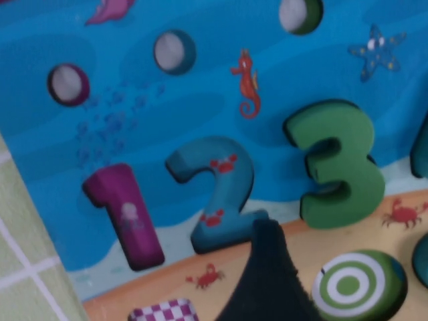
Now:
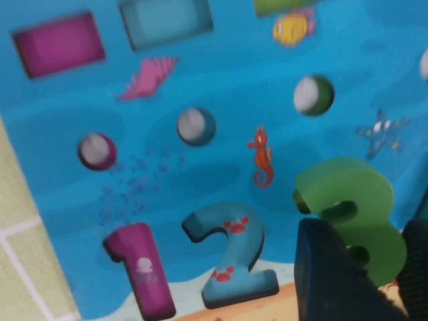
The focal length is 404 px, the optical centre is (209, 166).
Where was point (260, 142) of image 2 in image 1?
[245, 67]
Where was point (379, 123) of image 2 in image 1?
[372, 40]
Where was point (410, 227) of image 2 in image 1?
on the gripper
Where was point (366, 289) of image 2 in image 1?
on the gripper
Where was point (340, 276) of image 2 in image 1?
on the gripper
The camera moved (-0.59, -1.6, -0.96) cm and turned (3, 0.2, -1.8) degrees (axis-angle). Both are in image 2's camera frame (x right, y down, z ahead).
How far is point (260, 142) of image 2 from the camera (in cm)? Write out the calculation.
Match in image 1: (245, 67)
Lens distortion: small
Corrected for the turn = (245, 67) rotated by (-3, -0.2, 1.8) degrees = (246, 90)
Shift in y = 90 - 142 = -52 px
Pixels from centre = 90 - 166 = -76 px
Depth = (focal length * move down - pixels from centre * move ahead) / shift = (404 * (-1.6) - (-76) * (-0.96)) / (-52) = (-646.4 - 72.96) / (-52) = -719.36 / (-52) = 13.8 cm
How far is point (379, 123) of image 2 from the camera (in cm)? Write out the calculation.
Match in image 1: (372, 40)
Lens distortion: small
Corrected for the turn = (372, 40) rotated by (-3, -0.2, 1.8) degrees = (372, 68)
Shift in y = 68 - 123 = -55 px
Pixels from centre = 68 - 166 = -98 px
Depth = (focal length * move down - pixels from centre * move ahead) / shift = (404 * (-1.6) - (-98) * (-0.96)) / (-55) = (-646.4 - 94.08) / (-55) = -740.48 / (-55) = 13.5 cm
